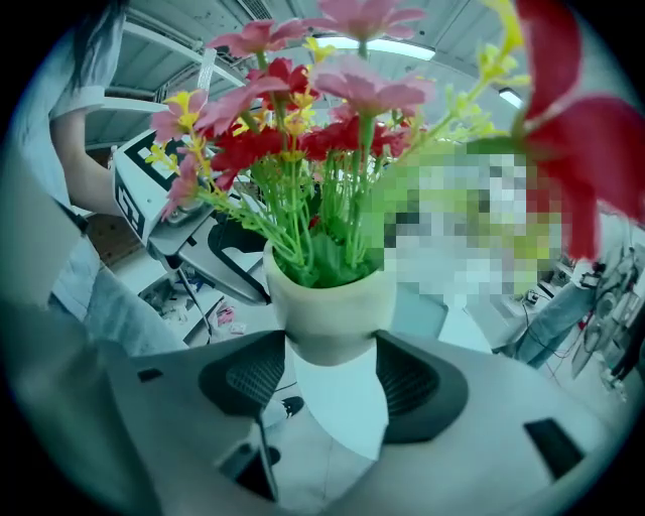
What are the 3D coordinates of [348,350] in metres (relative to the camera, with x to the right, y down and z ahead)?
(0.015, 0.065, 0.094)

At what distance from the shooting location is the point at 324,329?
84 mm

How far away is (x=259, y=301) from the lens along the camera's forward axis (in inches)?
5.36

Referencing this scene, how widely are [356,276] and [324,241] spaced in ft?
0.094

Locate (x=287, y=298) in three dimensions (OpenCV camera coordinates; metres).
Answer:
(-0.022, 0.025, 0.085)

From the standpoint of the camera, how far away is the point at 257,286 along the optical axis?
14.0 centimetres

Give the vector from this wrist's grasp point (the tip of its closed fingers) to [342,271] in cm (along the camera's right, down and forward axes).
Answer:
(1.6, -4.4, -1.8)

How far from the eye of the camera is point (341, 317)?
0.265ft

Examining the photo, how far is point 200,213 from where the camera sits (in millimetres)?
120

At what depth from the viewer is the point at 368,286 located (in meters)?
0.080

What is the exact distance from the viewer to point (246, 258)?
1.492m

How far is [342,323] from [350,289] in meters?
0.021

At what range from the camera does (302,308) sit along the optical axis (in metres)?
0.082

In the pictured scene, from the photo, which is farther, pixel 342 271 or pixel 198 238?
pixel 198 238

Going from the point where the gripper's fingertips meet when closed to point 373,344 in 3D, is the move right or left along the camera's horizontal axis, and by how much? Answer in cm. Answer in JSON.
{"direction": "right", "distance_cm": 4.0}

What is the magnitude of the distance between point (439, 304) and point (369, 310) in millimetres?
466

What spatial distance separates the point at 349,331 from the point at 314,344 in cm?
2.6

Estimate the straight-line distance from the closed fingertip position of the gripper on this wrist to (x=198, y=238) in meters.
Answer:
0.131

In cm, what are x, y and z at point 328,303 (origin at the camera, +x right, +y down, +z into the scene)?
(0.1, 2.5, 7.8)

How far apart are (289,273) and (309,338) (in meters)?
0.044

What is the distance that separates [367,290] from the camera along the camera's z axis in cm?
8.1

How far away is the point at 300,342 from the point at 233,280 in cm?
8.2
